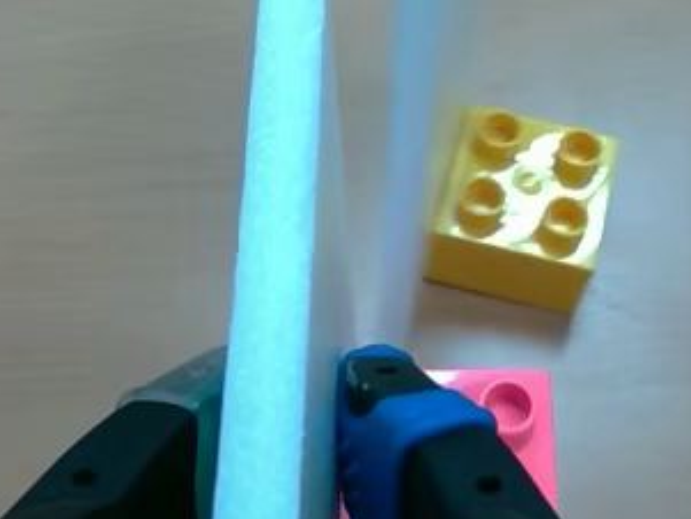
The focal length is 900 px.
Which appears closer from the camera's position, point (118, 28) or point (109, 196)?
point (109, 196)

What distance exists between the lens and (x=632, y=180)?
210mm

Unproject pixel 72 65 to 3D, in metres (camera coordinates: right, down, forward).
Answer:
(-0.067, -0.048, 0.233)

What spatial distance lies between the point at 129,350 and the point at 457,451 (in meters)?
0.117

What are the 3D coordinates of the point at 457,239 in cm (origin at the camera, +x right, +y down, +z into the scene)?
(2.3, -0.4, 18.0)

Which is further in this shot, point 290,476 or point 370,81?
point 370,81

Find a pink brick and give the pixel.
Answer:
(510, 414)

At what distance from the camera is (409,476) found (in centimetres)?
9.7

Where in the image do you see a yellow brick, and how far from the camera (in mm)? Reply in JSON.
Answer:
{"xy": [524, 205], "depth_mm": 181}

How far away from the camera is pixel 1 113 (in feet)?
0.744

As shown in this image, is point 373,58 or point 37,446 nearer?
point 37,446

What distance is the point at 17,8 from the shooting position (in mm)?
243

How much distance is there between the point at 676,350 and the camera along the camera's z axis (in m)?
0.188

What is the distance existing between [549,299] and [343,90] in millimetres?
75

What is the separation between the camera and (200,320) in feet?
0.647

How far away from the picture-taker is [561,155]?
0.591 ft

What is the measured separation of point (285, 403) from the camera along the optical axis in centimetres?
8.8

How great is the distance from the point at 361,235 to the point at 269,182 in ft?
0.348

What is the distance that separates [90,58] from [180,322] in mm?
78
